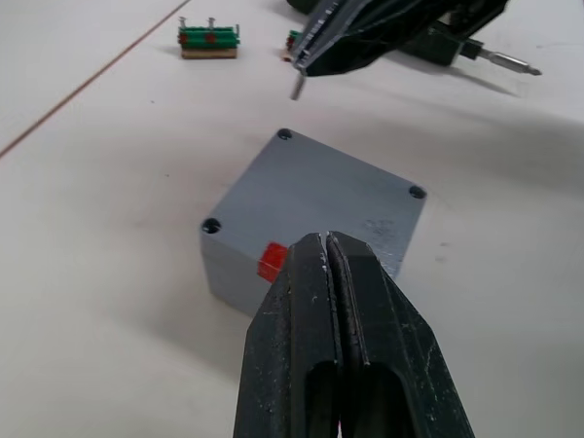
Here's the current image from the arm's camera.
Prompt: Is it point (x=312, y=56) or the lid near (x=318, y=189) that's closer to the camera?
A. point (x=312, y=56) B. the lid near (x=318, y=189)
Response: A

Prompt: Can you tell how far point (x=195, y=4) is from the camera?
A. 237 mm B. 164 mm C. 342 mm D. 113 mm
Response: C

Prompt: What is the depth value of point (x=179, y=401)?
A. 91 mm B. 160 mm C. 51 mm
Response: B

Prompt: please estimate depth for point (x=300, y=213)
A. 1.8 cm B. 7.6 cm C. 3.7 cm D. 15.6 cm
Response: D

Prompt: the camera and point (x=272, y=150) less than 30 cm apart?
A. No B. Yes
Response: B

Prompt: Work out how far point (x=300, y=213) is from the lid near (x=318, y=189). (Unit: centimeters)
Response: 1.6 cm

